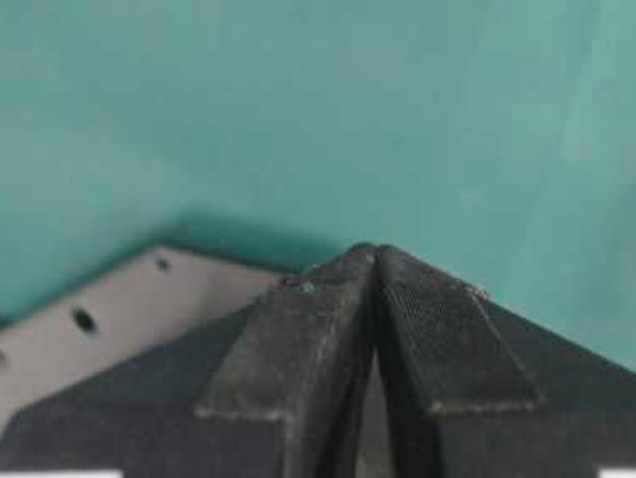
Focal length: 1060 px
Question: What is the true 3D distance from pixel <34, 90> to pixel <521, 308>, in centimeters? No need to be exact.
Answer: about 21cm

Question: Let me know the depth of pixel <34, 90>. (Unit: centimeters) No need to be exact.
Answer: about 40cm

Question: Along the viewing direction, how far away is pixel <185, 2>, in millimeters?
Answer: about 392mm

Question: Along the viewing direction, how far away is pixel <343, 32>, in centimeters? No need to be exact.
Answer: about 40cm

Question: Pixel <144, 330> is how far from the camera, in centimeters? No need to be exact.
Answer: about 43cm

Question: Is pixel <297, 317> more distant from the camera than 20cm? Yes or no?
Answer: no

